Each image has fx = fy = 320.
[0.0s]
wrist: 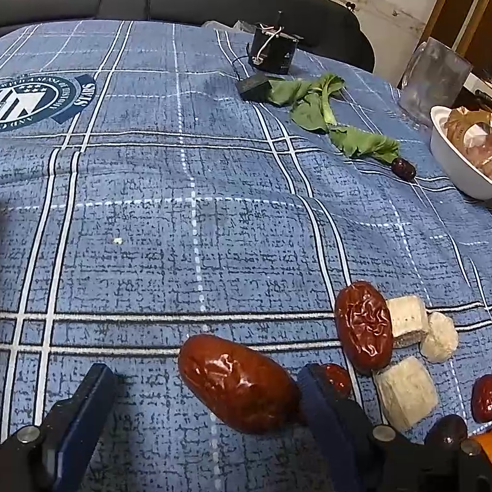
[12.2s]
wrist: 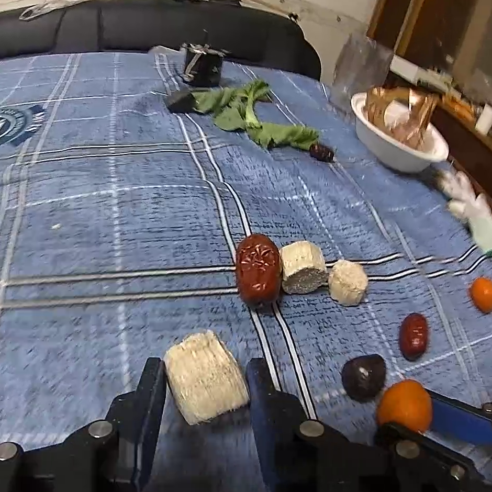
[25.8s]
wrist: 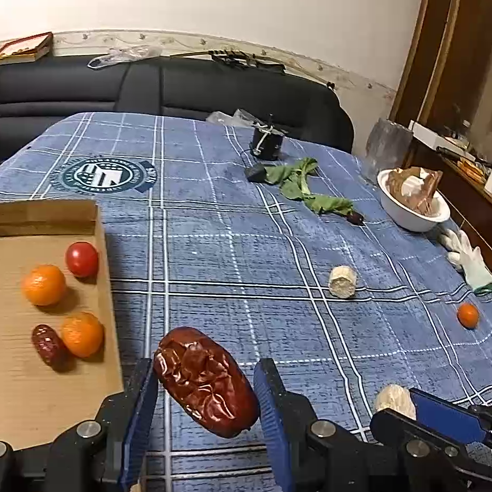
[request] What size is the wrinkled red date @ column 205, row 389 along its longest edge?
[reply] 4.4 centimeters
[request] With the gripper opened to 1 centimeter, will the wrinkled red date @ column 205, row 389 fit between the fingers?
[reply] no
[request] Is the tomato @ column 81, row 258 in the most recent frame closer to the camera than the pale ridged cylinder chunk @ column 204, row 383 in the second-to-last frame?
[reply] no
